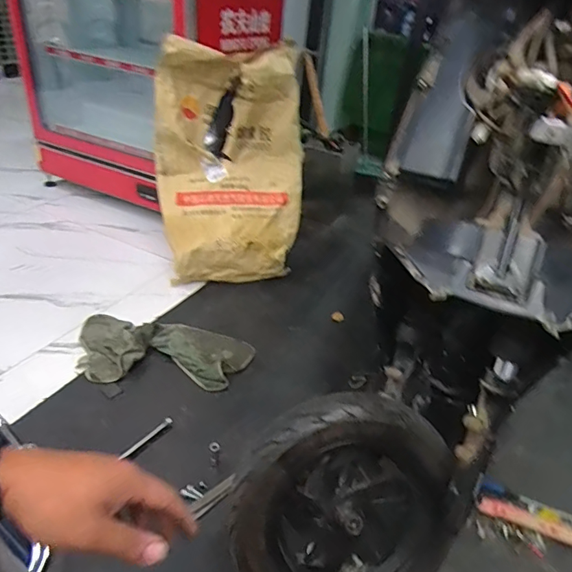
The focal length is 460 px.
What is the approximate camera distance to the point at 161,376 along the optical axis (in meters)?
1.210

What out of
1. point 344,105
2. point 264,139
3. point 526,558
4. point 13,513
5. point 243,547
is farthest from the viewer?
point 344,105

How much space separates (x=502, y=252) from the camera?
63.8 centimetres

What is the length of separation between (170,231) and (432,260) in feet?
3.479

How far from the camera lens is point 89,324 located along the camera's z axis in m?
1.326

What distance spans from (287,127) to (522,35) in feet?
3.623

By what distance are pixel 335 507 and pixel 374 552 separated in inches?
5.07

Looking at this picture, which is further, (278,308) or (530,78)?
(278,308)

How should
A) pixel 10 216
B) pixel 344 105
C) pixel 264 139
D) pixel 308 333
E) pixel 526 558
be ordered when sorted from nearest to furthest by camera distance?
pixel 526 558
pixel 308 333
pixel 264 139
pixel 10 216
pixel 344 105

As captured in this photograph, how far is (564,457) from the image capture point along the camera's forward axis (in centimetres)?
112.0

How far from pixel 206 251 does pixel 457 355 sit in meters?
0.857

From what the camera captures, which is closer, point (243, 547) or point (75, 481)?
point (75, 481)

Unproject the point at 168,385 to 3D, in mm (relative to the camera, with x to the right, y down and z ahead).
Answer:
(-298, 252, 1184)

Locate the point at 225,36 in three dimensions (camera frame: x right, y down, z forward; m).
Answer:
(-0.223, -0.913, 1.694)

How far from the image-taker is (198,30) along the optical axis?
5.250 feet

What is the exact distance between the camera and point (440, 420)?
42.57 inches

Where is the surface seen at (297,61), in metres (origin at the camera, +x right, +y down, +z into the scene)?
(0.053, -1.074, 2.218)

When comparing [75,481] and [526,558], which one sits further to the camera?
[526,558]

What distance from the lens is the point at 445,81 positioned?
0.742 m

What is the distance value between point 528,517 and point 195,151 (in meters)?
1.357

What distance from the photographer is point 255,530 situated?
28.02 inches

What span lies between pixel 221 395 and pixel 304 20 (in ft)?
7.267

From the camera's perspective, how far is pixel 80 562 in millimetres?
785
